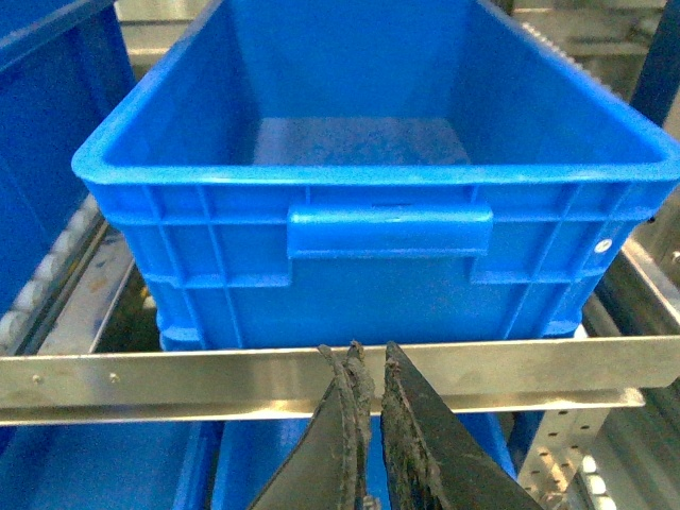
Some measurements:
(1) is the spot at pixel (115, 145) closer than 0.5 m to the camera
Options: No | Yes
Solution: Yes
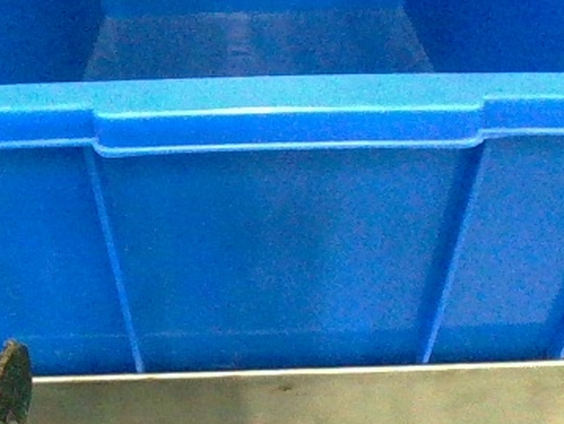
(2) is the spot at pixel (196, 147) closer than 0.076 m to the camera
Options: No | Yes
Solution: No
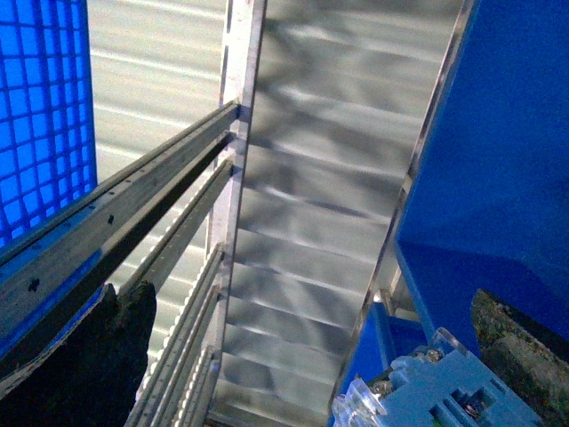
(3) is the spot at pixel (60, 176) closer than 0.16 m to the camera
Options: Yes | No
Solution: No
